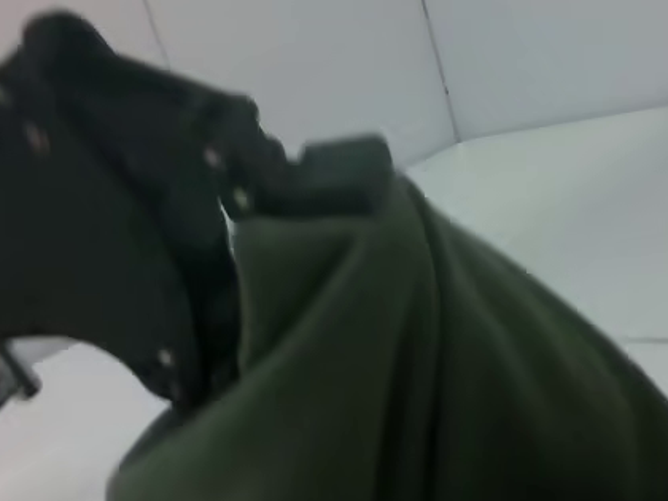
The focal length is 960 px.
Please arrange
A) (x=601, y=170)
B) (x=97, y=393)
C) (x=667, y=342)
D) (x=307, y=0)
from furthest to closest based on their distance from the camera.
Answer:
1. (x=307, y=0)
2. (x=601, y=170)
3. (x=97, y=393)
4. (x=667, y=342)

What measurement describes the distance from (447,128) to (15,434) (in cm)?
77.9

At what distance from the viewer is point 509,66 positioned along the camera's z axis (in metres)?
1.214

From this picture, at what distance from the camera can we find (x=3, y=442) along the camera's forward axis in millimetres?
676

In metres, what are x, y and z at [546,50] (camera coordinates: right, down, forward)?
(0.256, -0.242, 1.170)

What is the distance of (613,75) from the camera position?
1.124 m

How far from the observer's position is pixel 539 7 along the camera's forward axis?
3.781ft

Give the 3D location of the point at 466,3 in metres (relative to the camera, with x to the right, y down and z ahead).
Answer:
(0.166, -0.308, 1.220)

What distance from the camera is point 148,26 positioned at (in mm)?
986

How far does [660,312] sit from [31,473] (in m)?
0.389

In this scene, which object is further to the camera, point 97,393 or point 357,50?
point 357,50

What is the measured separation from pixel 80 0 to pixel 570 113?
58.7 centimetres

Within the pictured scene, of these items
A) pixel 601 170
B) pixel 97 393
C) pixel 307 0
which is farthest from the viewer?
pixel 307 0

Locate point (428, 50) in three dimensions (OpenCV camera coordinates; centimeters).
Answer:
(12.4, -26.1, 127.2)

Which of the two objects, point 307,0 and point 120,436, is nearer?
point 120,436

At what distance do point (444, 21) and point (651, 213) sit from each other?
60.2cm

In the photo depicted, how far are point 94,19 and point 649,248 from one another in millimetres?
576

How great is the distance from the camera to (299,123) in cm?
112.3

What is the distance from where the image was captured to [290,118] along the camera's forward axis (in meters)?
1.113

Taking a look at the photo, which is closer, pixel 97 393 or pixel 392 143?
pixel 97 393

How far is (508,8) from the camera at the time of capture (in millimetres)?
1184

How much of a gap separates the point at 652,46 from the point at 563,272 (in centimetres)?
52.9

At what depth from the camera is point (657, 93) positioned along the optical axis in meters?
1.097
